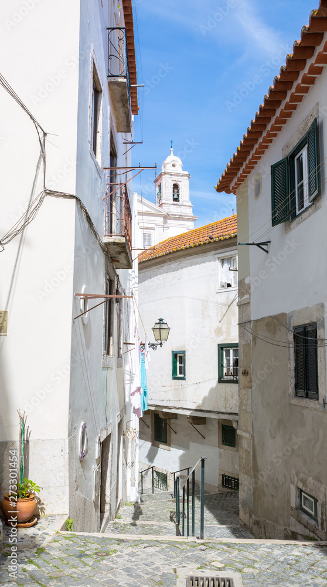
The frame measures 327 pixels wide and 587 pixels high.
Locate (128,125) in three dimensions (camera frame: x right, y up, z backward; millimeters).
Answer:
(-809, 3895, -11023)

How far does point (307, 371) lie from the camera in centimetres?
752

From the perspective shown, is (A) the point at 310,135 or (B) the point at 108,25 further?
(B) the point at 108,25

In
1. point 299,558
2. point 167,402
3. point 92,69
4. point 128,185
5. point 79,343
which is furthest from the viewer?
point 167,402

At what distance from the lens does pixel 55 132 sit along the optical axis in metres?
6.20

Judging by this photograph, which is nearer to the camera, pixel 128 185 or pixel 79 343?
pixel 79 343

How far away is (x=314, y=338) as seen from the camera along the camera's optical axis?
281 inches

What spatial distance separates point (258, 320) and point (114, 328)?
3.18m

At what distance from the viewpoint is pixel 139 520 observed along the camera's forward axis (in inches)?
453

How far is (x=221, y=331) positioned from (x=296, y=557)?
12.0m

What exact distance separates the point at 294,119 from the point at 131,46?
5.87 metres

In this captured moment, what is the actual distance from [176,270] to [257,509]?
423 inches

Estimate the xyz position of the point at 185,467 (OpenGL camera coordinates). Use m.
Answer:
(0.86, -6.80, -18.59)

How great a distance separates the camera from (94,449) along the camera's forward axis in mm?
7555

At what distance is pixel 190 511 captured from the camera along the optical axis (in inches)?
512

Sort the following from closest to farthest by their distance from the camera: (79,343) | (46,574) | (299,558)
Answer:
1. (46,574)
2. (299,558)
3. (79,343)

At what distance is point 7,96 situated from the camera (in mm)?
6184

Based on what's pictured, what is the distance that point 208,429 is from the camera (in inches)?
702

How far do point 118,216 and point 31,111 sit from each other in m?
5.01

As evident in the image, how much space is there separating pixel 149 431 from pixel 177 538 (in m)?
15.3

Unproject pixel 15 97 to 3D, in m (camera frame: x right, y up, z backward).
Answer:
(-1.89, 2.50, -6.08)

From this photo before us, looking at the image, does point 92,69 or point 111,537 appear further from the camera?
point 92,69

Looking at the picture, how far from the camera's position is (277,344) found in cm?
879
